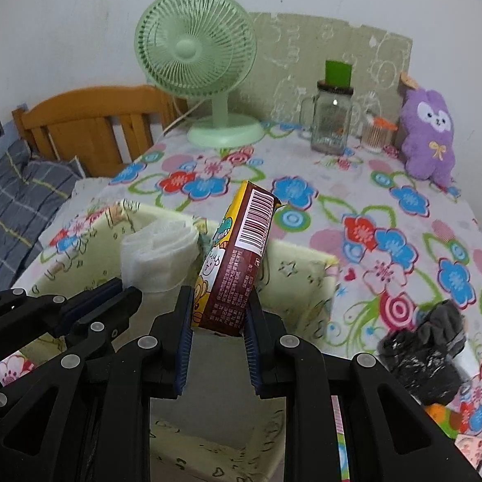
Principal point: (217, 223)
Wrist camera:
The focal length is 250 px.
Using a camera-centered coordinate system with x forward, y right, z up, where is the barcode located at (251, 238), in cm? (11.0, 1.5, -0.4)
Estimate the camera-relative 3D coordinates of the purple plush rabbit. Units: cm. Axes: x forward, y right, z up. (35.8, 39.8, 14.6)
